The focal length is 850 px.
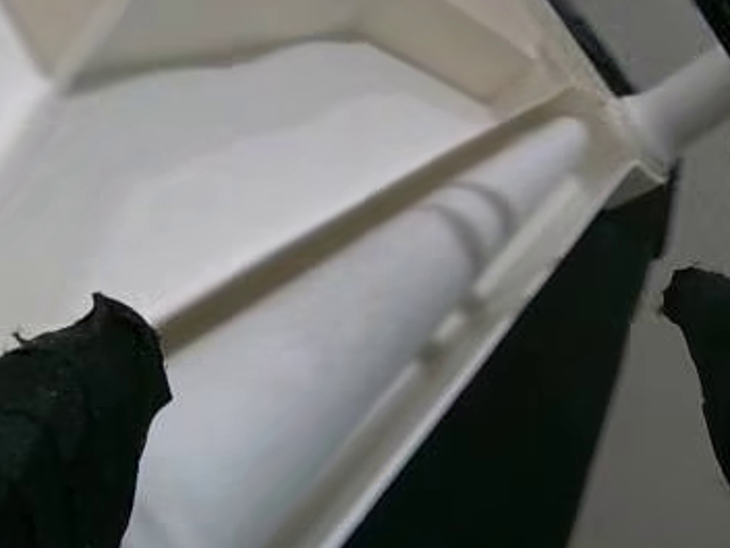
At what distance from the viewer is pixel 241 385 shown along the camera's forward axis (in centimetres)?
14.9

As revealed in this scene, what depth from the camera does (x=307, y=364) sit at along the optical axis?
0.540 ft

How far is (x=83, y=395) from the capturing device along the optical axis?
8.0 cm

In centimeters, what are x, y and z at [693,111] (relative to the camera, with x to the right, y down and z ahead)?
(18.3, -9.1, 46.2)

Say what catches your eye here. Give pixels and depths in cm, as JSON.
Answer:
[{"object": "loose white leg", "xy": [322, 351], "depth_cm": 16.9}]

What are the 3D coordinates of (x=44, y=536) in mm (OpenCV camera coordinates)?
(-26, 21, 71)

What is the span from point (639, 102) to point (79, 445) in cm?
44.8

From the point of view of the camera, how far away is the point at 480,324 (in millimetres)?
252

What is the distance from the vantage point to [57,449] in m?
0.073

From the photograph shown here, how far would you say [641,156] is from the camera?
468 mm

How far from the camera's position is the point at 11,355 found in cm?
8.3

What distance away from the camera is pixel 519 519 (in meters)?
0.289
